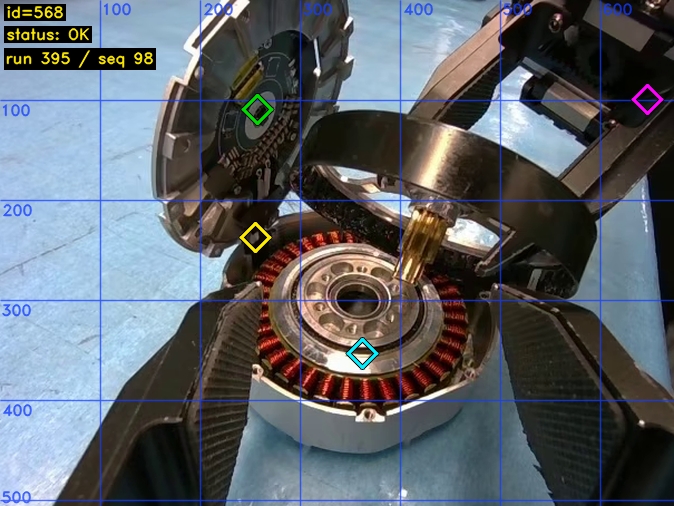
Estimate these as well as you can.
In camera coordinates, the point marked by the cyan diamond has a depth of 5.1 in.
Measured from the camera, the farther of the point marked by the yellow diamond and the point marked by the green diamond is the point marked by the yellow diamond.
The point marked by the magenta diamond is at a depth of 4.6 in.
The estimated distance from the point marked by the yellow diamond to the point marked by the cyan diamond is 2.3 in.
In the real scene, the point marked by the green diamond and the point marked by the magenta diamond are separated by 4.3 in, point to point.
